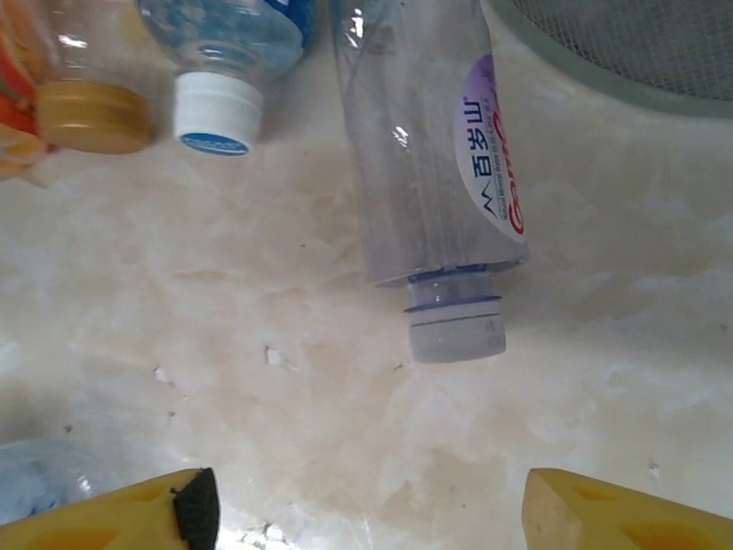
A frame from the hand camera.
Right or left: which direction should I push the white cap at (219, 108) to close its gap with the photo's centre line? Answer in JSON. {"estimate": "right"}
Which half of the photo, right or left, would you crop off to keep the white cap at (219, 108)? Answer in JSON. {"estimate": "right"}
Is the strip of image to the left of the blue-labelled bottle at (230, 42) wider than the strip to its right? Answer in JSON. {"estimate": "no"}
